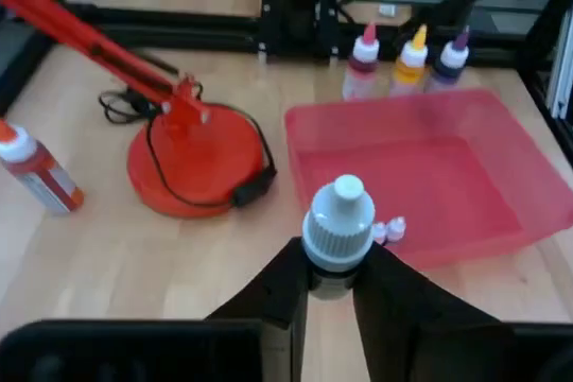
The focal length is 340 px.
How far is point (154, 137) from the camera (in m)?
0.373
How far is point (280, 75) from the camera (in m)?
0.498
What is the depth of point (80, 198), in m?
0.352
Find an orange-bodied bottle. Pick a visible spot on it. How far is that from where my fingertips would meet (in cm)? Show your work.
Where the fingertips would meet: pixel (331, 254), depth ~ 11.0 cm
Orange-bodied bottle: pixel (30, 165), depth ~ 29.0 cm
Forward = object depth - fingertip depth = 29.0 - 11.0 = 18.0 cm
Right of the fingertips ~ -24.0 cm
Down from the fingertips ~ -4.4 cm
Distance = sqrt(forward**2 + right**2 + down**2) = sqrt(18.0**2 + (-24.0)**2 + (-4.4)**2) = 30.3 cm
